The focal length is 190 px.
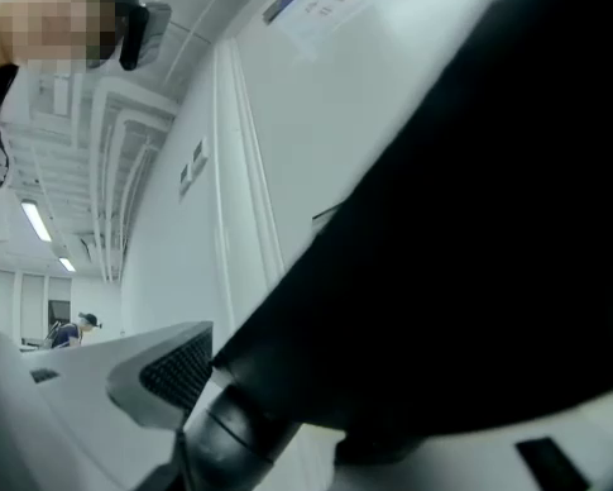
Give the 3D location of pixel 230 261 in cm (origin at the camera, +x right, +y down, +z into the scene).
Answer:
(-11.5, 2.6, 27.7)

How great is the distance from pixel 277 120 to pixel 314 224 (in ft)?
0.63

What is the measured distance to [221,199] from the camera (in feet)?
0.99

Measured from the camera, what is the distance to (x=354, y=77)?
0.19 m

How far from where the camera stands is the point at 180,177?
22.24 inches

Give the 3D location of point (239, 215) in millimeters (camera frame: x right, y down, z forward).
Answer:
(-105, -46, 285)

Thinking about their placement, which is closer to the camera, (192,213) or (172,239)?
(192,213)

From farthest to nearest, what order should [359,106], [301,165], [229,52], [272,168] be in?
1. [229,52]
2. [272,168]
3. [301,165]
4. [359,106]

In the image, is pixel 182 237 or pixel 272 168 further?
pixel 182 237

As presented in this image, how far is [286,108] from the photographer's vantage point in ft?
0.85

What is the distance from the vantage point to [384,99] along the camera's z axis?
17.0cm

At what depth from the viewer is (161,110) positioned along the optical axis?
77.0cm

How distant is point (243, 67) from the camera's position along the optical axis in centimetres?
36.8

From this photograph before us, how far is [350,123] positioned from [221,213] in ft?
0.78

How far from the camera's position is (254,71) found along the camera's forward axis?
33.1cm

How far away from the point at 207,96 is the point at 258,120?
16.50 inches

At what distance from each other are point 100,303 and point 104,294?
19.6cm

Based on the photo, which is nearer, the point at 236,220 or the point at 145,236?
the point at 236,220

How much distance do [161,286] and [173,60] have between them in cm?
128.9

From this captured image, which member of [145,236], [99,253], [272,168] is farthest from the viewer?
[99,253]

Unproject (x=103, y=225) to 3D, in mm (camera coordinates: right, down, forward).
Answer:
(-2716, -204, 1688)

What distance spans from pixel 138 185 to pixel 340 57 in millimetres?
2013

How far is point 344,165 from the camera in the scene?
0.20 m
